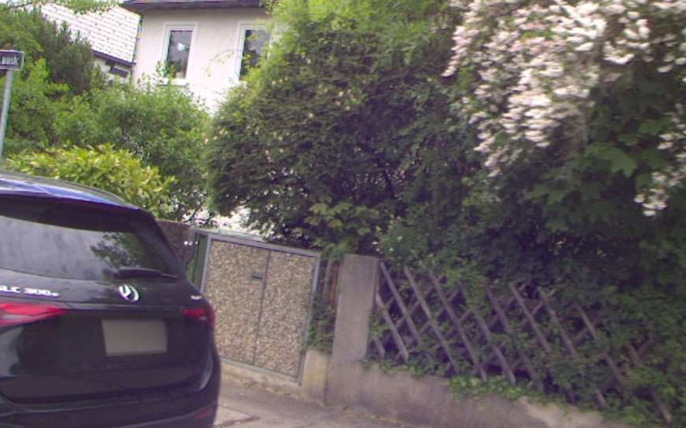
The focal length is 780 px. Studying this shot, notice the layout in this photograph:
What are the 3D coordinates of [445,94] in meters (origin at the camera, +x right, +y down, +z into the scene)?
(0.82, -0.91, 6.18)

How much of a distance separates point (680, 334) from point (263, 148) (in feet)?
12.0

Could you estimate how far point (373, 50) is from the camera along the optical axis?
635 centimetres

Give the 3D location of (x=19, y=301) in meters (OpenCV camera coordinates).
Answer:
(-1.26, 0.33, 3.08)

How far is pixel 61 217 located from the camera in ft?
11.6

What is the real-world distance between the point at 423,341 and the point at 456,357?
0.96 ft

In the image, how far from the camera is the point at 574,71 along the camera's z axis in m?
3.59

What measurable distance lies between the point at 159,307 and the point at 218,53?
1756cm

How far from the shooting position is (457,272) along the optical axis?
6.04m

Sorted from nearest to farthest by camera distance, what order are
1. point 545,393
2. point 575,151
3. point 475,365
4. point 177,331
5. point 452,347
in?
point 177,331, point 575,151, point 545,393, point 452,347, point 475,365

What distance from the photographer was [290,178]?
22.5ft

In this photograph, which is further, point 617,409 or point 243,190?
point 243,190

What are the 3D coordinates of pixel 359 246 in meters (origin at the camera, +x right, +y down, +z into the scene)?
(0.14, 0.26, 6.61)

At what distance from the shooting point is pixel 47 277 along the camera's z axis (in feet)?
10.9

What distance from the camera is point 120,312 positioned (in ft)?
11.0

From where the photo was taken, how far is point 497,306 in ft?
18.5

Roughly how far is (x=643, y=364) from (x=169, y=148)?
7.29 m

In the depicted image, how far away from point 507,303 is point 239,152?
2.65m

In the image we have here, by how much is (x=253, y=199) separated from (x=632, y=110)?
13.1ft

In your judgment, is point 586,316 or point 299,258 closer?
point 586,316

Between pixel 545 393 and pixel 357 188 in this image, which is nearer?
pixel 545 393

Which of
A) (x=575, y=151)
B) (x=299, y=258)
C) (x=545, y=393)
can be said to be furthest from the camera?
(x=299, y=258)

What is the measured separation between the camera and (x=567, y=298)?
5448mm
